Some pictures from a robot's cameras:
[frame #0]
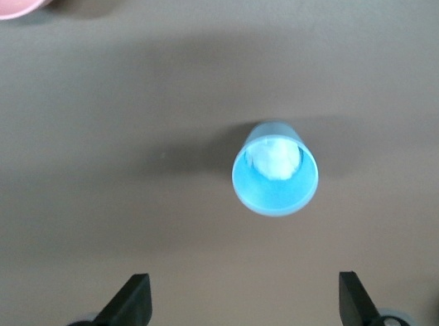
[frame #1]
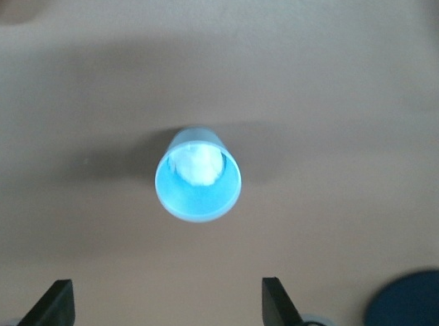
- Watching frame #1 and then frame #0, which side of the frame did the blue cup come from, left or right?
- left
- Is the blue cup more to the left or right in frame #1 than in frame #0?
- left
